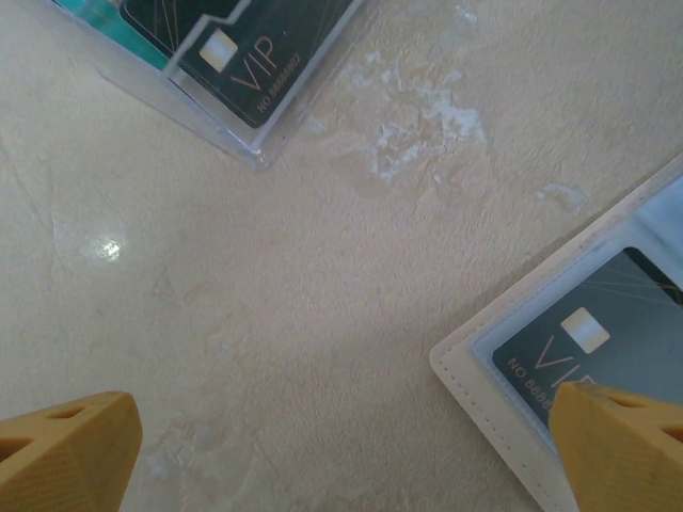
(1) Say the depth of the point at <267, 177>. I need it in cm.
Solution: 15.8cm
(2) Can you tell how far the point at <228, 422> is from the camera? I need it in cm.
Solution: 14.1cm
(3) Estimate the camera's range to the point at <179, 252>. I need it in cm.
Solution: 15.9cm
